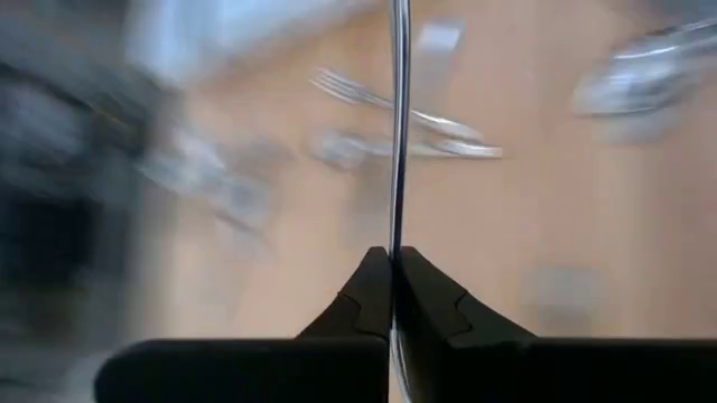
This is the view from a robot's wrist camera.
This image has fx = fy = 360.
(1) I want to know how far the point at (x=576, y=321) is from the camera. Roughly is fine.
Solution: 23 cm
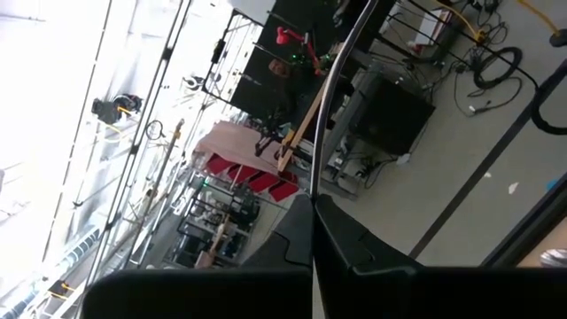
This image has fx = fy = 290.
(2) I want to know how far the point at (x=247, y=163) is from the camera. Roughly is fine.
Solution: 369 cm
